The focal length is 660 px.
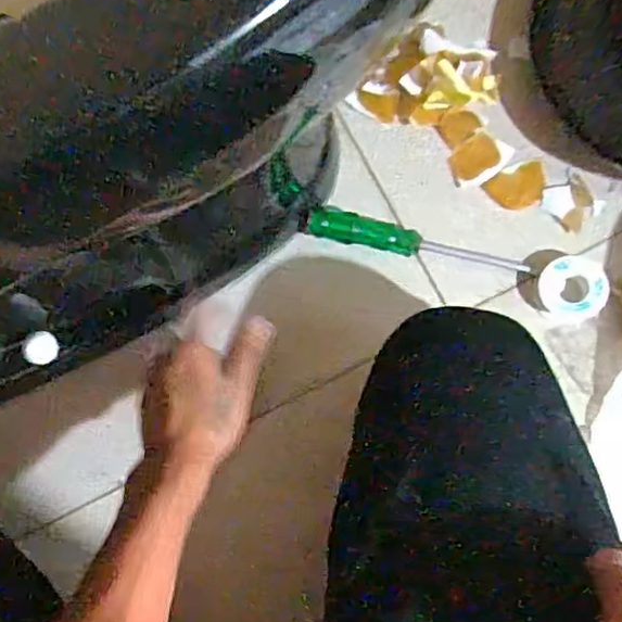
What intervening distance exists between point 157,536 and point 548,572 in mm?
213

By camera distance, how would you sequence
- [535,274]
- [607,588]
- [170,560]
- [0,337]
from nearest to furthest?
[607,588], [170,560], [0,337], [535,274]

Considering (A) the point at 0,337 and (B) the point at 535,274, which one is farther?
(B) the point at 535,274

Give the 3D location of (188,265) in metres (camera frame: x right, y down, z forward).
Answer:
(-0.103, -0.037, 0.546)

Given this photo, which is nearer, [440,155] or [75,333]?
[75,333]

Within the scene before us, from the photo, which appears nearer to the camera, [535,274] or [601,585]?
[601,585]

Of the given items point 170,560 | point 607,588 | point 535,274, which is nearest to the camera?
point 607,588

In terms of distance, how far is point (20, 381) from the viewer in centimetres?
50.5

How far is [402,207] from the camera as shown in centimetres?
58.6

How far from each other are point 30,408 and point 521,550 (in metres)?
0.382

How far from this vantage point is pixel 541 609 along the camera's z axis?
0.338 meters

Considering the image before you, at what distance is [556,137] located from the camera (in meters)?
0.604

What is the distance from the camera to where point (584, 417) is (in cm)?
54.9

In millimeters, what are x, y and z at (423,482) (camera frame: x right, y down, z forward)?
(71, 109, 415)

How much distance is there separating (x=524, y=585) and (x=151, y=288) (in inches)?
13.96

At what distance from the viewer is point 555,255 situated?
1.884ft

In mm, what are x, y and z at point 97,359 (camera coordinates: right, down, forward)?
(-181, 41, 538)

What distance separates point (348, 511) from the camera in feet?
1.409

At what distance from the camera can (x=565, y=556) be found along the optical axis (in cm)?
34.2

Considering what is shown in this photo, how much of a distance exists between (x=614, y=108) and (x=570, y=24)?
81 millimetres

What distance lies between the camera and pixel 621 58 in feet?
1.906

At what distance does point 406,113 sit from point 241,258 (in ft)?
0.622

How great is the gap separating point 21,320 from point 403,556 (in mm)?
337
